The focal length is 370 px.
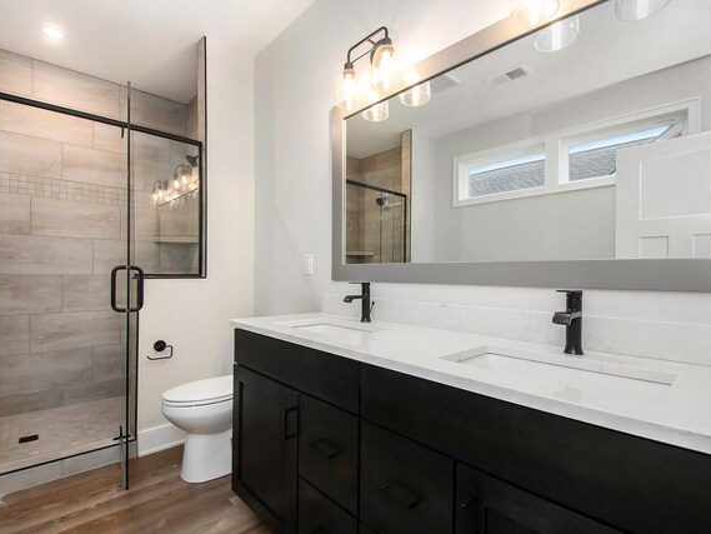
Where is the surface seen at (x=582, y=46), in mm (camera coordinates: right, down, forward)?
(693, -672, 1143)

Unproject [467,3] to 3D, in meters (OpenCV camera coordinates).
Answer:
(0.43, -1.01, 1.42)

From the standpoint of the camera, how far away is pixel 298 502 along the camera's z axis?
50.3 inches

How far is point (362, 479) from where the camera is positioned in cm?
103

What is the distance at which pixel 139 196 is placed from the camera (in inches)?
93.4

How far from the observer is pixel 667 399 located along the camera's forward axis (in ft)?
2.22

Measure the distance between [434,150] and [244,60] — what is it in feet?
6.18

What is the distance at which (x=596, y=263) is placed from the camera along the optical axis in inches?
43.7

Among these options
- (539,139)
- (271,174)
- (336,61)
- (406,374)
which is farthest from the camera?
(271,174)

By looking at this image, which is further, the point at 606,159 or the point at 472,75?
the point at 472,75

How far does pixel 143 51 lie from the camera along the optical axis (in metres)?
2.63

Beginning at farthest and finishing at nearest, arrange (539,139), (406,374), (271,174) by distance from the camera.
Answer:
(271,174) → (539,139) → (406,374)

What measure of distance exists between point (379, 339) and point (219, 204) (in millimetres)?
1768

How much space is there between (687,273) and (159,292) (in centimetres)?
247

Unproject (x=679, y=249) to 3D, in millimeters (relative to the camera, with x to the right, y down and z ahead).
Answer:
(847, -46, 986)

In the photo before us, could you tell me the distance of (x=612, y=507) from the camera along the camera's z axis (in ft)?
1.99

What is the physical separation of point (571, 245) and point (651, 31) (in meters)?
0.60

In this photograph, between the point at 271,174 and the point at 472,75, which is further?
the point at 271,174

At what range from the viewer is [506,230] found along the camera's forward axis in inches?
52.4

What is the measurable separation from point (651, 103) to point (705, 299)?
1.77 feet

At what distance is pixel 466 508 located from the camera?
0.78 meters

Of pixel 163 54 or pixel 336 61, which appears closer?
pixel 336 61

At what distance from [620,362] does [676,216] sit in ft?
1.34
